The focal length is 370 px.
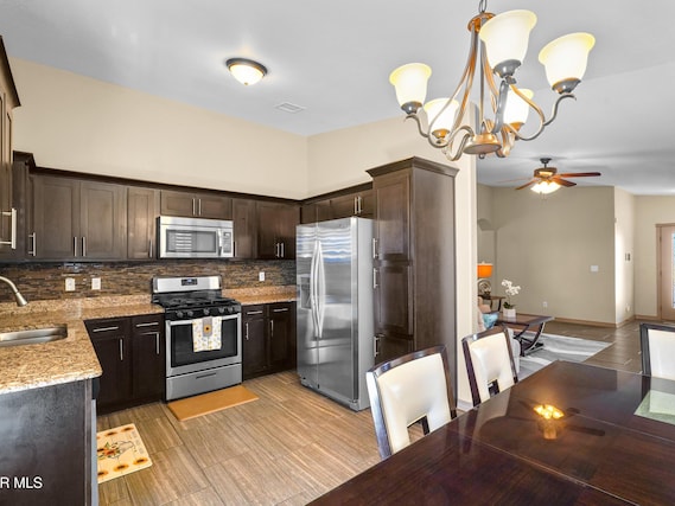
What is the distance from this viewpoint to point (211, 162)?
4.46 meters

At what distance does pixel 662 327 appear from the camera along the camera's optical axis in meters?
2.06

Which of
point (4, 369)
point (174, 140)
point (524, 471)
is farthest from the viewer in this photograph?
point (174, 140)

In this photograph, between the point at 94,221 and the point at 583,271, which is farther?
the point at 583,271

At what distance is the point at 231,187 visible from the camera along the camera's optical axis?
4.61m

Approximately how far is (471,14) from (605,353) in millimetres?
5167

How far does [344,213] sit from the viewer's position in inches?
167

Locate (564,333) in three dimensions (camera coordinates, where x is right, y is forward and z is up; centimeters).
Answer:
(409, 666, -146)

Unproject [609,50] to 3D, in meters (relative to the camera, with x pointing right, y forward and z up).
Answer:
(1.92, 2.61, 1.44)

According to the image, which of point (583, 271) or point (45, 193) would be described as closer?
point (45, 193)

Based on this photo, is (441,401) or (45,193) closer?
(441,401)

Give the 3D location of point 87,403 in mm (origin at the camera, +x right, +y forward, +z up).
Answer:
(-1108, 1647, -668)

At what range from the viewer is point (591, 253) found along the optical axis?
7.27 meters

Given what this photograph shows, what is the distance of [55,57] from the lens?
3.20 meters

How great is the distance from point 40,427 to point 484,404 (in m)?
1.86

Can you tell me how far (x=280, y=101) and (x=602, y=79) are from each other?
2937 millimetres

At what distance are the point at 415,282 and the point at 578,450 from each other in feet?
6.58

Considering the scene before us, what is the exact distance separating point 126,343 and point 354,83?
10.3ft

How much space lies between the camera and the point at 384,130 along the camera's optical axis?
417 centimetres

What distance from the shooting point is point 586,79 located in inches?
120

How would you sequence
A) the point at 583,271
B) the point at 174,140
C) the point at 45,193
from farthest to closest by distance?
the point at 583,271
the point at 174,140
the point at 45,193

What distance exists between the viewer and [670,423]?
138cm

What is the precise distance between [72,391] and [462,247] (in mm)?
3108
